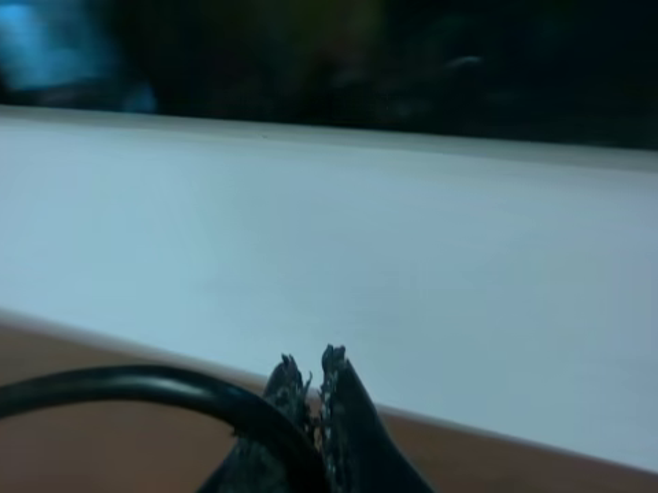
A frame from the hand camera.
Tell me the distance from the viewpoint to the spot at pixel (366,380). I need it in m.
0.629 m
From where the camera is, is the spot at pixel (569,255) the more distant one compared to the spot at pixel (196,358)?
no
The spot at pixel (603,85) is how far from the camera in m?
0.561 m
Camera-to-spot at pixel (125,245) range in m?
0.658 m
What's the distance between the spot at pixel (603,85) and the spot at pixel (363,275) in m?
0.378 m
How far back from the lens is the spot at pixel (363,275) in m?
0.580 m
